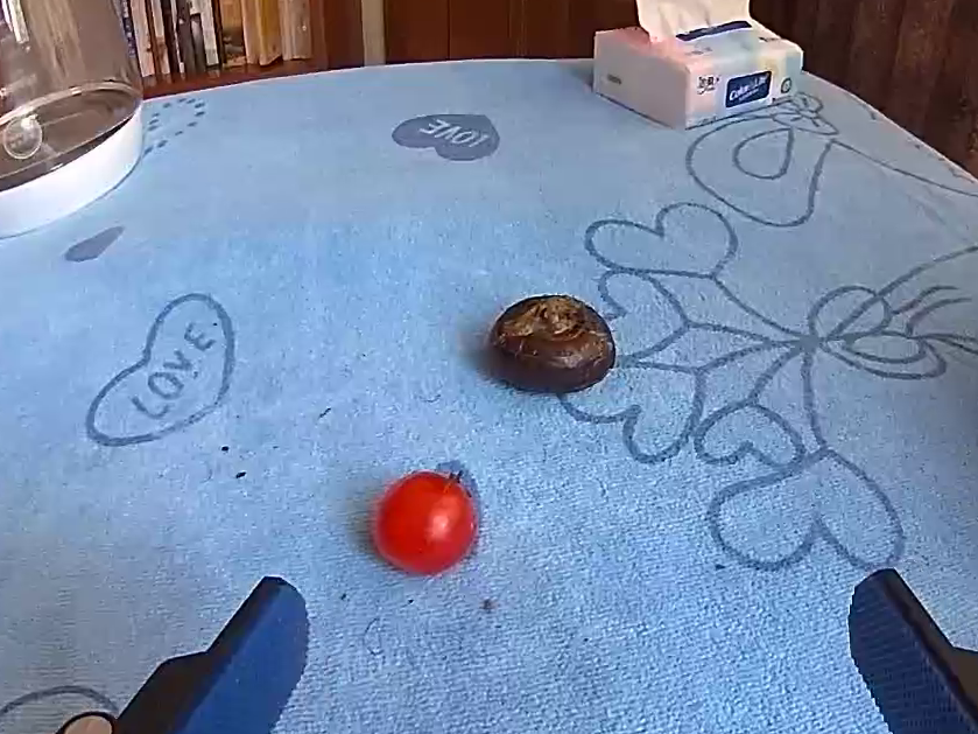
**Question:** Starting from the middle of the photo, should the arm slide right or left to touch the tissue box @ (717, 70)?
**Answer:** right

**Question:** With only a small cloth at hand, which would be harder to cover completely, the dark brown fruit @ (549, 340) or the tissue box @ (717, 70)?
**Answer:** the tissue box

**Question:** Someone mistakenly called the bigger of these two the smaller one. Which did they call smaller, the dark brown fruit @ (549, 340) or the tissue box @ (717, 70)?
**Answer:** the tissue box

